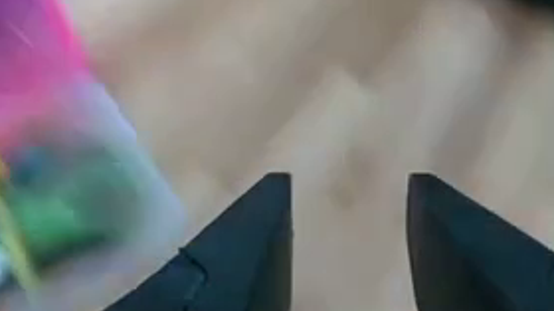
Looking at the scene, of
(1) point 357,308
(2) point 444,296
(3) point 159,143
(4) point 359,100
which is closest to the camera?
(2) point 444,296

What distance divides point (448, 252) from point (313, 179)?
0.376 metres

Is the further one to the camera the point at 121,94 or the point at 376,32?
the point at 376,32

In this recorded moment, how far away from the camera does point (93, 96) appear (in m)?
0.459

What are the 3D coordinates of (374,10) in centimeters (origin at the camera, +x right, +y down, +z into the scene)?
(8.8, -13.0, 56.5)

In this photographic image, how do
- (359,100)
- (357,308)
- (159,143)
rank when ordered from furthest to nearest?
1. (359,100)
2. (159,143)
3. (357,308)

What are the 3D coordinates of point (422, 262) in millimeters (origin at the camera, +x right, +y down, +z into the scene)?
(21, 16, 95)

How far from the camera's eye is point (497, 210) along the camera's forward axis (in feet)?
1.539

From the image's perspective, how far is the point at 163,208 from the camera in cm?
42.9

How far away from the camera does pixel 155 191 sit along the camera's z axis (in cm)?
43.5

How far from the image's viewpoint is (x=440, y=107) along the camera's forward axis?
1.687ft

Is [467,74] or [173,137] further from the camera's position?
[467,74]

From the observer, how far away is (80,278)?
15.61 inches

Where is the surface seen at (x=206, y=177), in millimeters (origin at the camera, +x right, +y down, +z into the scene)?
(-48, 14, 448)

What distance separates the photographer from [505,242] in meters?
0.079

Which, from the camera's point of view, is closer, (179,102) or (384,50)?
(179,102)

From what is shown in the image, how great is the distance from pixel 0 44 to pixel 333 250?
27.5cm

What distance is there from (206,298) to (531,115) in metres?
0.510

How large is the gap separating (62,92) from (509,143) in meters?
0.342

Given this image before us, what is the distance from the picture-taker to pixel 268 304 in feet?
0.247

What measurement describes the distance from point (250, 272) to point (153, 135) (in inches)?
15.67

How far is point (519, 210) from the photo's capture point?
0.472 m

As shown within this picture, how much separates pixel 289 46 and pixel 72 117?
0.601 ft
